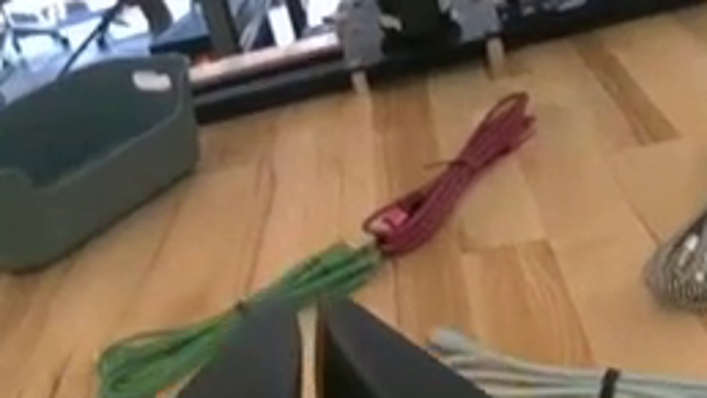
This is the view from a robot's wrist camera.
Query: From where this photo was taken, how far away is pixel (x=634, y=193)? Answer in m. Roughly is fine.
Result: 0.49 m
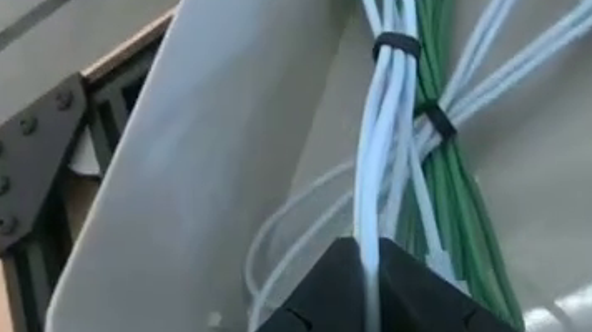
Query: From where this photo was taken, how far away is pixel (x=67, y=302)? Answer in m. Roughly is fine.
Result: 0.13 m
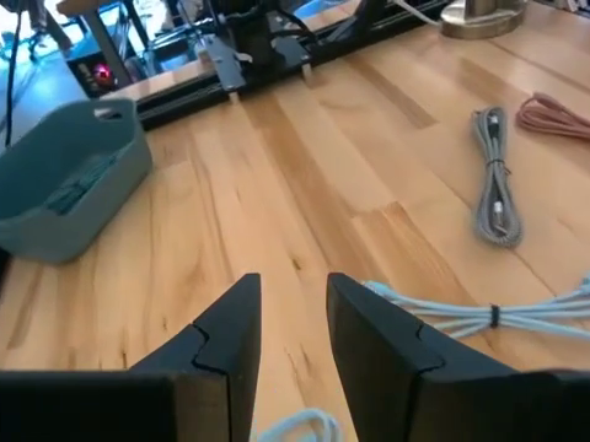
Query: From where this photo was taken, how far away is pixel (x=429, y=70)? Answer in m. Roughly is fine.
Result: 0.50 m
